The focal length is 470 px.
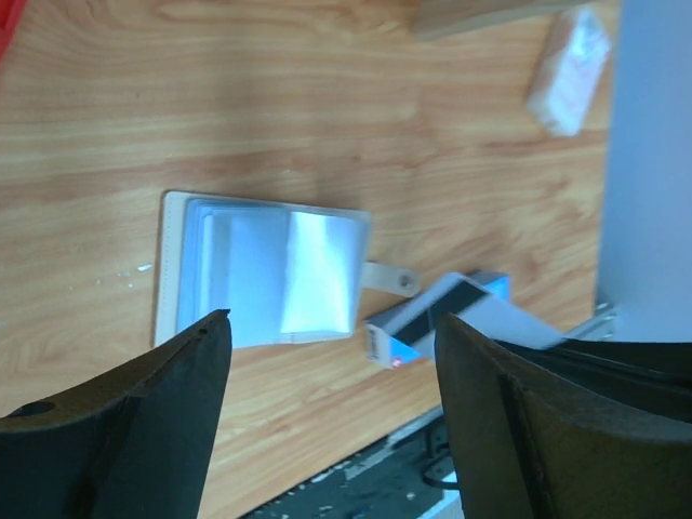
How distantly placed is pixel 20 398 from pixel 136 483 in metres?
0.233

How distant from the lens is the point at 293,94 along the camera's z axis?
32.4 centimetres

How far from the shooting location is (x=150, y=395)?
0.270 feet

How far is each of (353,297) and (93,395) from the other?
0.964ft

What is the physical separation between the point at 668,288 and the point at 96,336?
0.682 m

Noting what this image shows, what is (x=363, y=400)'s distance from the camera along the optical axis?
1.377 feet

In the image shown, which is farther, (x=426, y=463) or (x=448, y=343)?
(x=426, y=463)

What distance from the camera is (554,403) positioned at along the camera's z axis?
7.9cm

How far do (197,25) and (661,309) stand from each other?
0.672 metres

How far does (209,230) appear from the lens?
29.0 centimetres

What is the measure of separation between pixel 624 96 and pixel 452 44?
0.345m

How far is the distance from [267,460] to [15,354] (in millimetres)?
199

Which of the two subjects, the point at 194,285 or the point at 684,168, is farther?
the point at 684,168

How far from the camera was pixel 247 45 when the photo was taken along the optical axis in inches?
11.70

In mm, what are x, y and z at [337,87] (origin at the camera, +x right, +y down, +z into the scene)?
(-6, -127, 345)

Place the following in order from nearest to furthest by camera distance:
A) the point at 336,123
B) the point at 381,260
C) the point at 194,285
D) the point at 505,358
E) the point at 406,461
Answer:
the point at 505,358
the point at 194,285
the point at 336,123
the point at 381,260
the point at 406,461

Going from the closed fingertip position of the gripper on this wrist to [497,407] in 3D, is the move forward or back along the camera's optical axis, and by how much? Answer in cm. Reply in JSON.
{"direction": "back", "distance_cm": 5.7}

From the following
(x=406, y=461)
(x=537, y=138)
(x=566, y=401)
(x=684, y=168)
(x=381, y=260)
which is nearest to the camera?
(x=566, y=401)

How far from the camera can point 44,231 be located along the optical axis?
9.73 inches

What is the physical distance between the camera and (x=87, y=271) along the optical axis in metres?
0.264

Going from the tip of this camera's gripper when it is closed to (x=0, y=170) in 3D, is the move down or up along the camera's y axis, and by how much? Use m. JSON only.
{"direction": "up", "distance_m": 0.064}

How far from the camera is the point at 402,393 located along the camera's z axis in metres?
0.450

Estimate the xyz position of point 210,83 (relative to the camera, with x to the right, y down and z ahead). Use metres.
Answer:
(-0.084, -0.109, 0.288)

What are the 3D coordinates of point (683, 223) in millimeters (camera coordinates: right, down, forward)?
(429, -46, 597)

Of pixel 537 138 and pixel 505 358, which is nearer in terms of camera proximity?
pixel 505 358

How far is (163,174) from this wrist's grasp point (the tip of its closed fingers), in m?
0.182

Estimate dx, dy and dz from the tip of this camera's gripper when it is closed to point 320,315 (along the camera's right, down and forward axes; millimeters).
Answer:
(-15, 23, 203)
